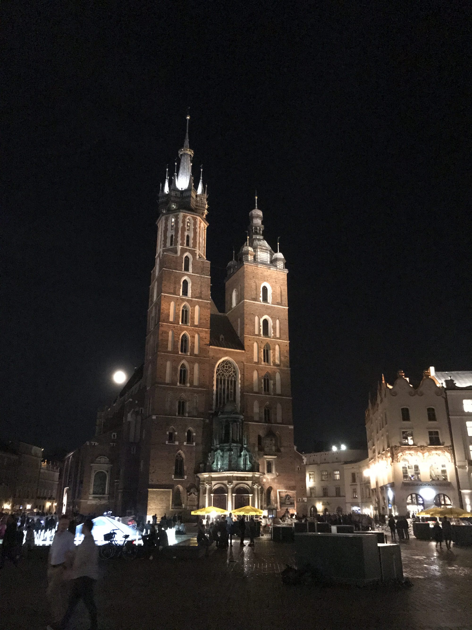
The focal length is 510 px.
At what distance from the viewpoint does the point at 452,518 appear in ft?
123

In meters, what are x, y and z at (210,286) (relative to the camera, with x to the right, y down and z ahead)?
(-2.96, -3.27, 58.44)

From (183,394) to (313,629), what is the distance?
4385cm

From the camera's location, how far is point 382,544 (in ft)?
43.2

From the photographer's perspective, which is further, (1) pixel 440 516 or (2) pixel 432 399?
(2) pixel 432 399

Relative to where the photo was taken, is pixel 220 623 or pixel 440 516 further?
pixel 440 516

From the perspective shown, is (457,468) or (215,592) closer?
(215,592)

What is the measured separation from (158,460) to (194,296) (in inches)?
711

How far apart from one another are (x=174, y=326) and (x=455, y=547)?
3557 centimetres

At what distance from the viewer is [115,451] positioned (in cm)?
6003

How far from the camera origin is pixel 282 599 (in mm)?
11133

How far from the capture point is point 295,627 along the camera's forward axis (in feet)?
29.2

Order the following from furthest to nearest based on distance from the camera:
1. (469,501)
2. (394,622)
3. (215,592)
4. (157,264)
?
(157,264) → (469,501) → (215,592) → (394,622)

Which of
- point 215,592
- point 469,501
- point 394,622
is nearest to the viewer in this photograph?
point 394,622

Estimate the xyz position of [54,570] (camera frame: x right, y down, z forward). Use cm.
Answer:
(-327, 460, 912)

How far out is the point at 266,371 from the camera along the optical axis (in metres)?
56.8

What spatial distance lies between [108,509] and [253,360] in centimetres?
2296

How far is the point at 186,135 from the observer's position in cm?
7050

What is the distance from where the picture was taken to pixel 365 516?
40156 millimetres

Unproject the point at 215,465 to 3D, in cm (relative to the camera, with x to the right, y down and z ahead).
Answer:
(-198, 1443, 4838)

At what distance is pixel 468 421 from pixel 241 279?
2888 cm

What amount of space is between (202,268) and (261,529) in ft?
98.8

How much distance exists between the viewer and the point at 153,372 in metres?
52.3
